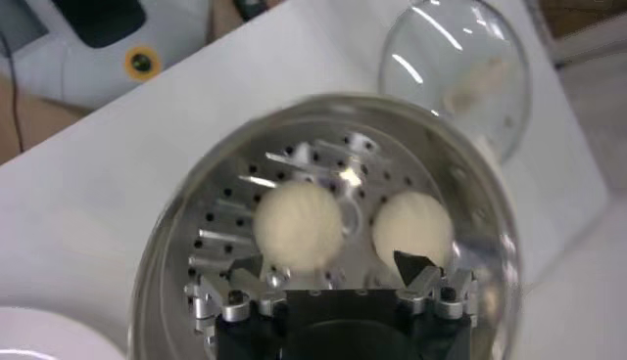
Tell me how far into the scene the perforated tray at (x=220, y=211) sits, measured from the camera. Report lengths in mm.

about 264 millimetres

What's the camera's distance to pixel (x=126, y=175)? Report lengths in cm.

about 37.7 centimetres

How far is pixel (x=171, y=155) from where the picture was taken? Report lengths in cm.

about 39.1 centimetres

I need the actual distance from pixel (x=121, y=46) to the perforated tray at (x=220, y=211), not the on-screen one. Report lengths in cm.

about 79.4 centimetres

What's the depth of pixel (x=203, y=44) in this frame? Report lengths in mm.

about 895 millimetres

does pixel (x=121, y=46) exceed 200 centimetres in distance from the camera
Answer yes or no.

no

